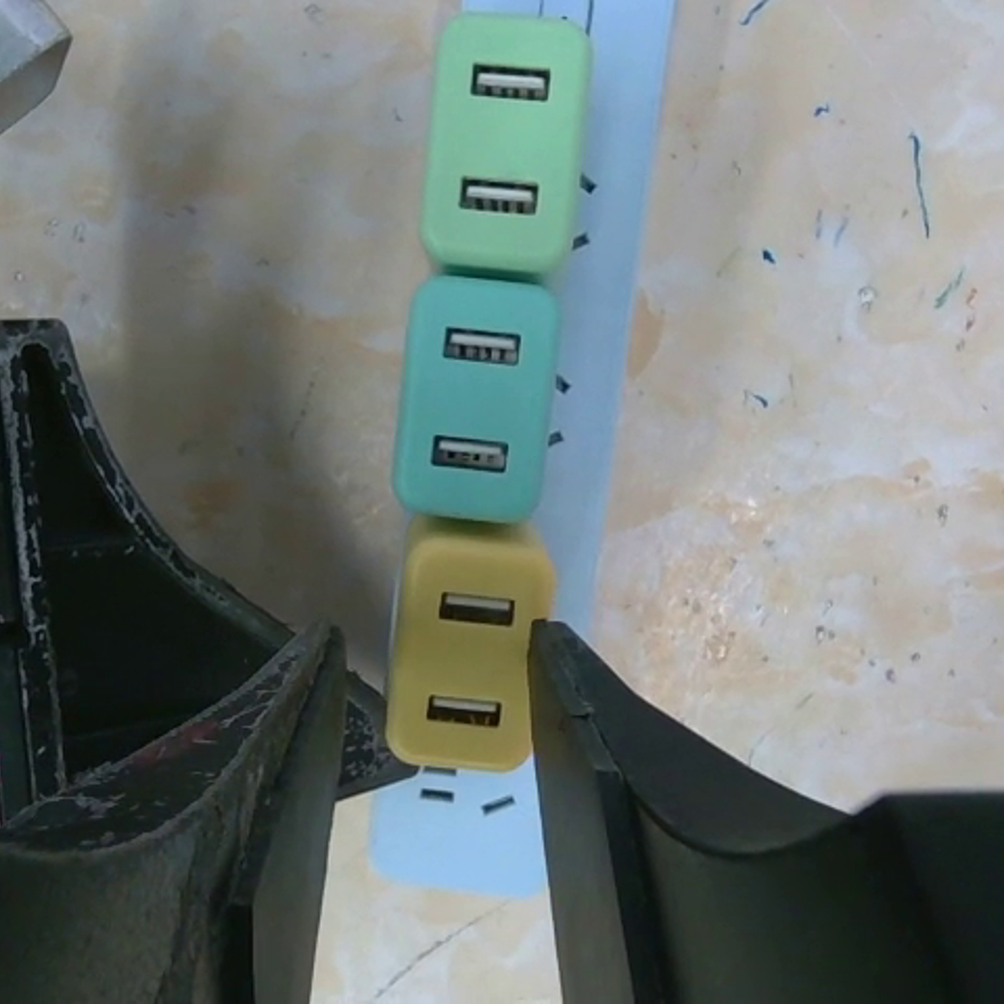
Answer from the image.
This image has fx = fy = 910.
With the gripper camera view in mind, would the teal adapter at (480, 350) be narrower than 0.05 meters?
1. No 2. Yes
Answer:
2
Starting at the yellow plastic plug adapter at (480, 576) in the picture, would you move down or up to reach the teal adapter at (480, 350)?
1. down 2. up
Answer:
2
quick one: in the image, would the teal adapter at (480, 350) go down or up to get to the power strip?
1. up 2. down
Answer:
2
